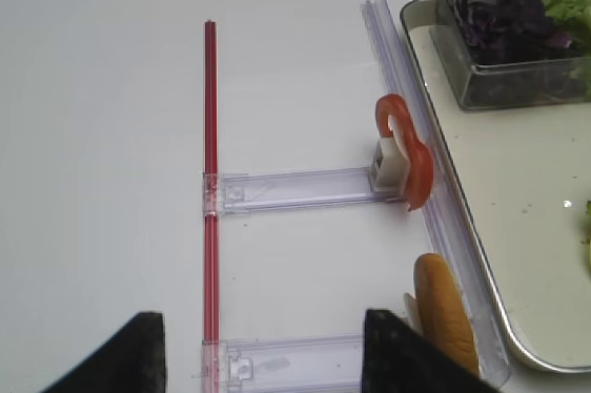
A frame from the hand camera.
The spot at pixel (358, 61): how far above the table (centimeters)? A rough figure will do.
approximately 0 cm
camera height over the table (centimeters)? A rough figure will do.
approximately 33 cm
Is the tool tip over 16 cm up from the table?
yes
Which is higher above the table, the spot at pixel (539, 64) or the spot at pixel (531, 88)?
the spot at pixel (539, 64)
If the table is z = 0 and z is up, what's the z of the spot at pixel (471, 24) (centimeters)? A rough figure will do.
approximately 4 cm
